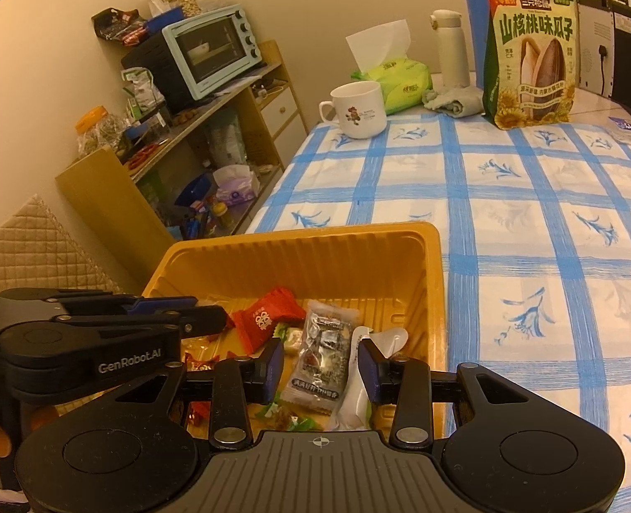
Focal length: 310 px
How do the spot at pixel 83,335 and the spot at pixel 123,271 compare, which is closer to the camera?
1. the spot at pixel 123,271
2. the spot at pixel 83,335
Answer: 2. the spot at pixel 83,335
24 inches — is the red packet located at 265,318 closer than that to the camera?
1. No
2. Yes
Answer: 2. Yes
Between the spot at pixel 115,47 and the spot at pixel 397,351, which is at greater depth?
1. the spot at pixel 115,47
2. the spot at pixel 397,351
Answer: 1. the spot at pixel 115,47
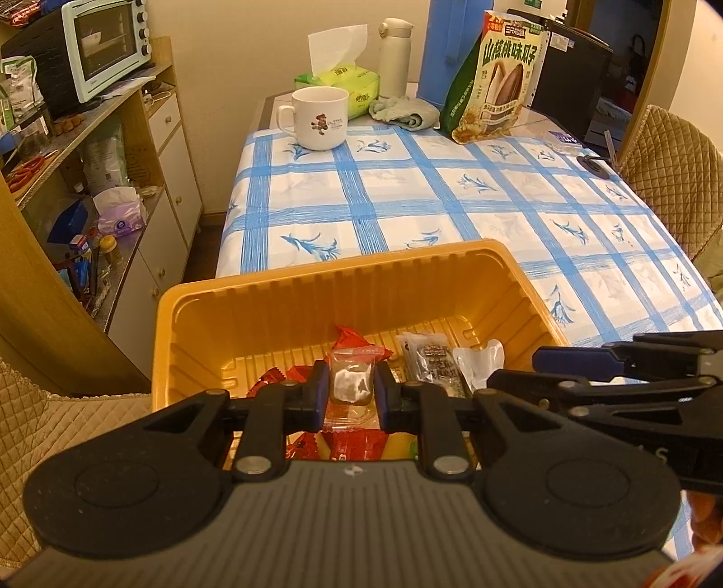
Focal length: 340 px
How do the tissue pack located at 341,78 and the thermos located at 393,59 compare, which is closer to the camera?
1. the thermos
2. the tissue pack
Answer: 2. the tissue pack
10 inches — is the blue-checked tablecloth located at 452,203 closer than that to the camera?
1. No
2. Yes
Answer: 1. No
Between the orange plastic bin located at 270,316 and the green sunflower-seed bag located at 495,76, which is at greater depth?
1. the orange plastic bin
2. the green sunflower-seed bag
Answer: 2. the green sunflower-seed bag
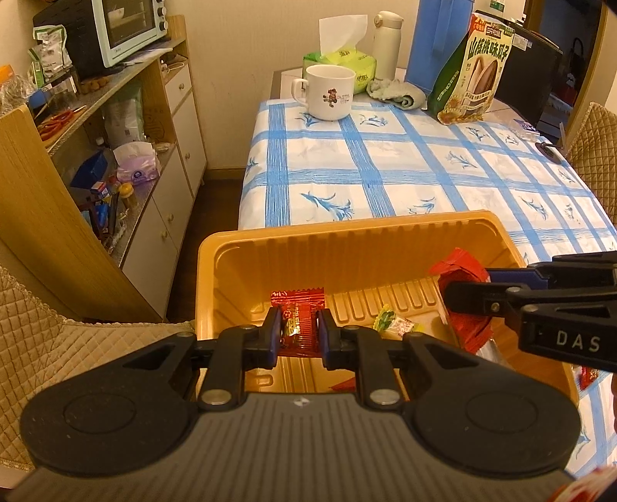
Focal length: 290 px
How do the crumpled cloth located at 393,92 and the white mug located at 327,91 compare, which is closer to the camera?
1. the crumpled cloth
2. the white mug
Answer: 2. the white mug
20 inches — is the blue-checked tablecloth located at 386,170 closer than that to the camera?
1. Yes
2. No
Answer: 1. Yes
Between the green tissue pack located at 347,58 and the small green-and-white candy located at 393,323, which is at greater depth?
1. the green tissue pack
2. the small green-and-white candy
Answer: 1. the green tissue pack
